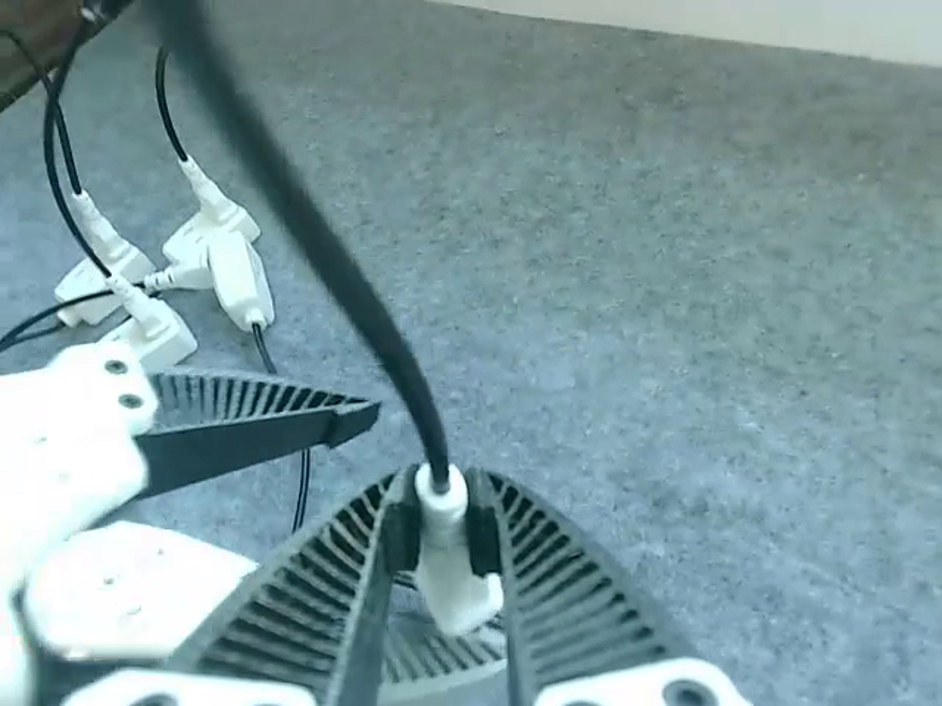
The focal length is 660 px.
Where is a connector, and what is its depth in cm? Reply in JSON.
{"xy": [221, 214], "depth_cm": 37.1}
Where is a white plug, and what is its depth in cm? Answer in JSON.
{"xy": [462, 599], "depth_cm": 13.3}
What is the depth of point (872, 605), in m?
0.229
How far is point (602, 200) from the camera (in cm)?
35.7
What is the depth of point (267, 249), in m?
0.385
